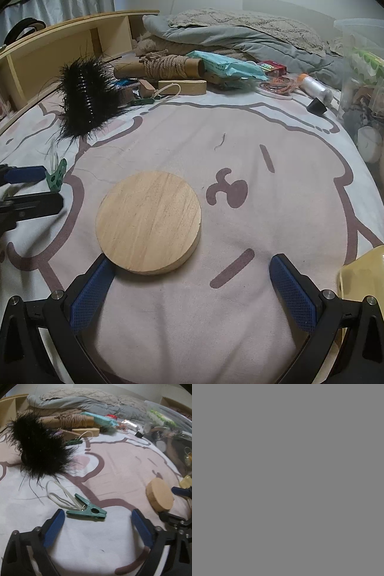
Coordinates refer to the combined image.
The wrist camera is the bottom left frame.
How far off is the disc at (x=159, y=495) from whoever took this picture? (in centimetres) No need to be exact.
12 centimetres
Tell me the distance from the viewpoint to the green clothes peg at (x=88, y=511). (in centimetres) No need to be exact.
11 centimetres
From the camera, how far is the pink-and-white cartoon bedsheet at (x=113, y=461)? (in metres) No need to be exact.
0.19 metres
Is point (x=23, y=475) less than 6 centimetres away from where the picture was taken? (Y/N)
N
